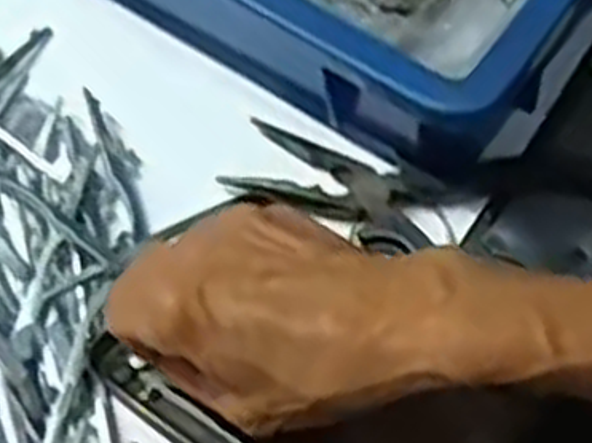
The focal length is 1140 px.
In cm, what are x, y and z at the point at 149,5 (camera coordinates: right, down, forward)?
(-6.4, -9.5, 52.1)

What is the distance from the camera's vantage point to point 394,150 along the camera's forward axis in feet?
1.518

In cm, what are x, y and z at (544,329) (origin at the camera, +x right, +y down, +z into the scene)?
(7.4, 3.2, 33.4)

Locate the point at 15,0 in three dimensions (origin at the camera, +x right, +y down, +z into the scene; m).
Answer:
(-0.124, -0.097, 0.529)

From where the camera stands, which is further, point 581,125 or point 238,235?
point 581,125

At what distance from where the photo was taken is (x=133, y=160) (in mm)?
477

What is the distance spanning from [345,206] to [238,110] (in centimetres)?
7.4

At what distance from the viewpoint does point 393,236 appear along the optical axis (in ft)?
1.408

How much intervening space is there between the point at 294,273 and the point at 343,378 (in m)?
0.036

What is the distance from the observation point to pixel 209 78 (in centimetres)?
50.0

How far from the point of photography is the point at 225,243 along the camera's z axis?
0.362 metres

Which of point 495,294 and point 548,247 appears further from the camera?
point 548,247

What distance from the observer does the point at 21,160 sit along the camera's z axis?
1.502 ft

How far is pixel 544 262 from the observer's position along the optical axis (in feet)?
1.410

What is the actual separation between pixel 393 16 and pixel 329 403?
0.200 meters

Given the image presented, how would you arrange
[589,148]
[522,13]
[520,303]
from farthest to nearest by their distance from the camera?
[589,148], [522,13], [520,303]

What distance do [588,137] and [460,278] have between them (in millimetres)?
136

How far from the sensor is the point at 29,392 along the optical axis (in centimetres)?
40.6

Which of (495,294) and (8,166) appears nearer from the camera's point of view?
(495,294)

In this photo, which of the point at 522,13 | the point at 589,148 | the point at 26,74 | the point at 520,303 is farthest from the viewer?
the point at 26,74

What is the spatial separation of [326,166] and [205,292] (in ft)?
0.419

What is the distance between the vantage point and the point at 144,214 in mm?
459

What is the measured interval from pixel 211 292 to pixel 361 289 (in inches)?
1.78
